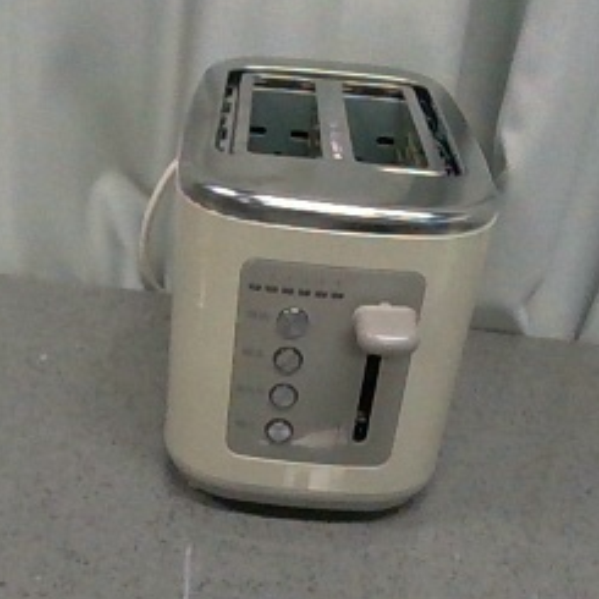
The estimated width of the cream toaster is 14.1cm.
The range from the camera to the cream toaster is 42.5cm.
